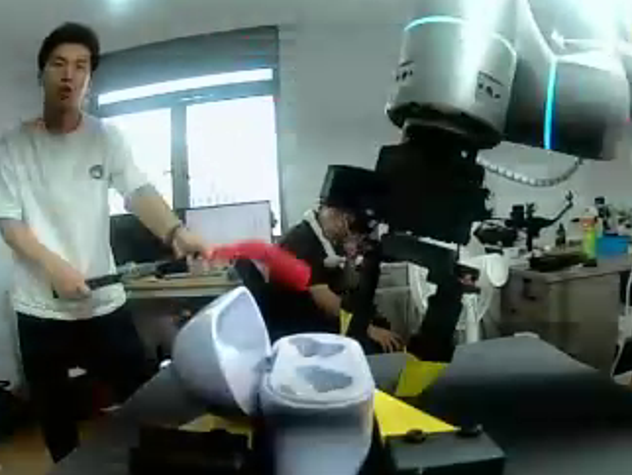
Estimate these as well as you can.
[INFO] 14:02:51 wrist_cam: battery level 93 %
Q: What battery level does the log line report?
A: 93 %
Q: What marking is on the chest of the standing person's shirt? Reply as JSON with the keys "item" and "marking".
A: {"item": "shirt", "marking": "small dark logo"}
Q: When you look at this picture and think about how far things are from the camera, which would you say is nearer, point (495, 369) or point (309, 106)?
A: point (495, 369)
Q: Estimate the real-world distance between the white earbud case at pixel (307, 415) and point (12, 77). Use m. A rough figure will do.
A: approximately 3.3 m
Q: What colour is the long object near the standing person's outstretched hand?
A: Red
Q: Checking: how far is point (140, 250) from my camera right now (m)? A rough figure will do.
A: approximately 2.6 m
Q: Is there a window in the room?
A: Yes, there is a bright window in the back wall.
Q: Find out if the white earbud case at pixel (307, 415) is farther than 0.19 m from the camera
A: no
